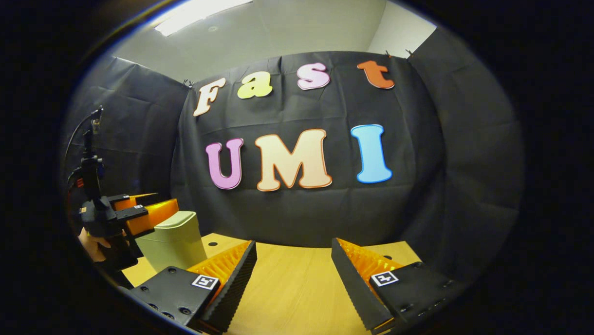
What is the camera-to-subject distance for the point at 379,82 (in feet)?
2.19

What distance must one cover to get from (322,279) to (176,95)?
1.66 meters

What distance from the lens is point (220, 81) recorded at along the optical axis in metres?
0.93

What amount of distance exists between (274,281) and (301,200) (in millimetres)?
408

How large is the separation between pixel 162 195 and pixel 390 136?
1.40 m

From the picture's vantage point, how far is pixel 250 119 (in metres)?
0.81

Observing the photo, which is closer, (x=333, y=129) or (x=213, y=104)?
(x=333, y=129)

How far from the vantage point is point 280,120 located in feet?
2.52

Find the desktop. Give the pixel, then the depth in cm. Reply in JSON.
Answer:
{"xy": [293, 295], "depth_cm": 32.3}

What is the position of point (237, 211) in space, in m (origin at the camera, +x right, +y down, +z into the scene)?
(-0.320, 0.260, 0.786)

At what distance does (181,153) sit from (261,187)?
65.6 cm

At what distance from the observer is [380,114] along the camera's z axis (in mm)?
647

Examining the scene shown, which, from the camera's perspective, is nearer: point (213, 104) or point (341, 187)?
point (341, 187)

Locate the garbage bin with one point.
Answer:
(173, 240)

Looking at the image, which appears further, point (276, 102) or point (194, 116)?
point (194, 116)

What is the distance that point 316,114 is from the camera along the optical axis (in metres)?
0.73

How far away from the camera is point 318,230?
2.190 feet

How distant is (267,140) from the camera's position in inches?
30.20

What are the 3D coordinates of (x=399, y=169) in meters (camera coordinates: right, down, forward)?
(0.445, -0.003, 0.599)
